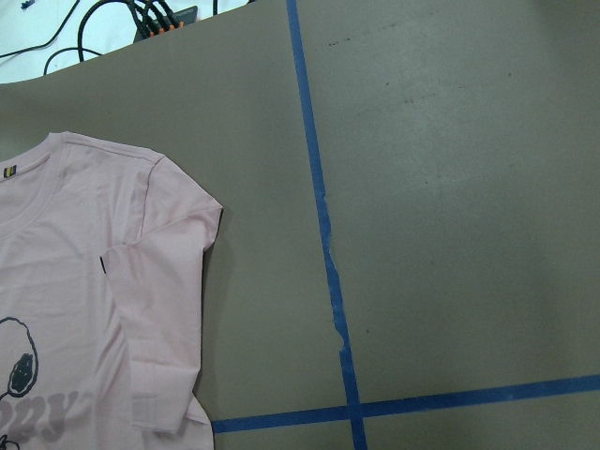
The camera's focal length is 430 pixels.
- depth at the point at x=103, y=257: 16.0 in
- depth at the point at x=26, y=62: 26.7 in
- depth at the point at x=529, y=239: 12.9 in
